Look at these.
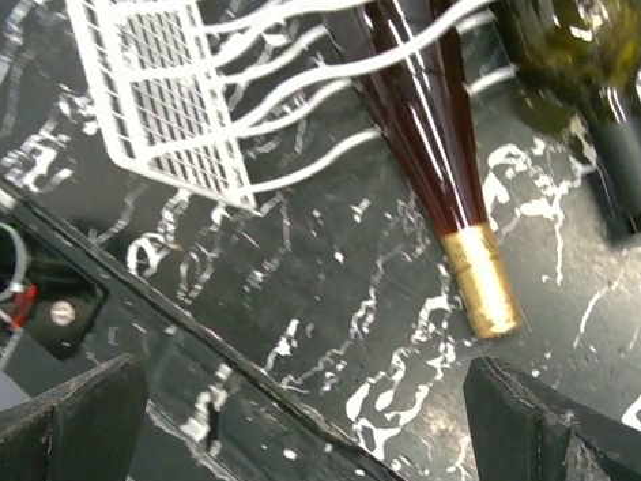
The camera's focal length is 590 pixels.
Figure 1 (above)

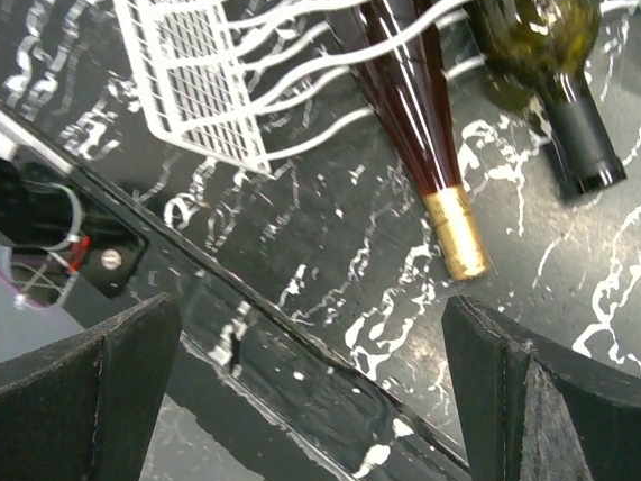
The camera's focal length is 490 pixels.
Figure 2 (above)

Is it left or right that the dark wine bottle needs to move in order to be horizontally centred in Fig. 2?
left
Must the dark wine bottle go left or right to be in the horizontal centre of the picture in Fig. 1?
left
